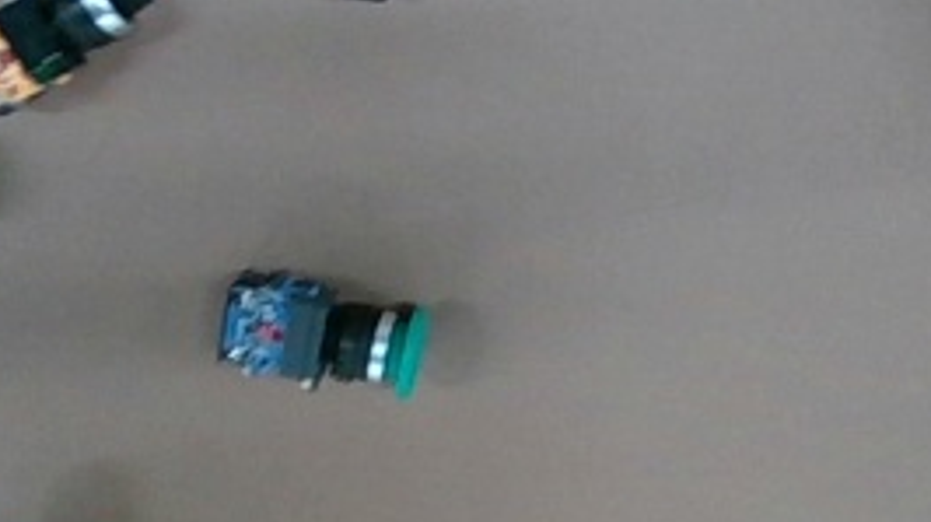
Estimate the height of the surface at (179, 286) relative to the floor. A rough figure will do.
Approx. 0 cm

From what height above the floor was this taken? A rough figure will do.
Approx. 52 cm

